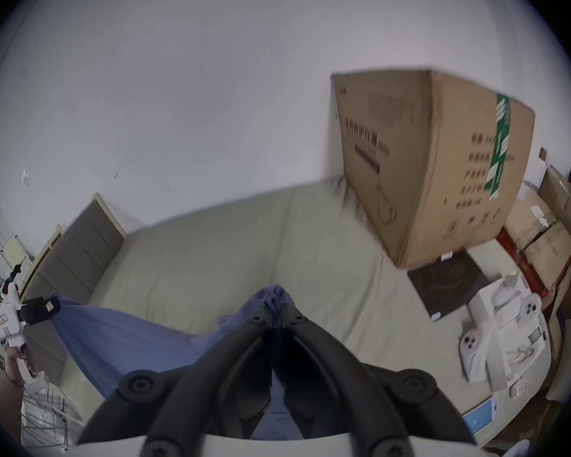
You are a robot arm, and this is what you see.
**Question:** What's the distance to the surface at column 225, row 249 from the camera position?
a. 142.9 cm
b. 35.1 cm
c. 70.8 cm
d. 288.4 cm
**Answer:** c. 70.8 cm

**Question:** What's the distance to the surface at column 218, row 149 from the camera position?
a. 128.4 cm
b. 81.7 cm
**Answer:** b. 81.7 cm

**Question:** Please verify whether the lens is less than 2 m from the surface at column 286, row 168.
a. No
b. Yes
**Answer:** b. Yes

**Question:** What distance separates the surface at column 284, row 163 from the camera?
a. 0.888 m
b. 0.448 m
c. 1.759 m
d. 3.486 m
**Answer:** a. 0.888 m

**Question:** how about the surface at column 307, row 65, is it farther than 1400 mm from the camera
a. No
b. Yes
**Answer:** a. No

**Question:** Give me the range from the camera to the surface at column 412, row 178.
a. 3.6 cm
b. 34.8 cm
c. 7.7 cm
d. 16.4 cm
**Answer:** b. 34.8 cm

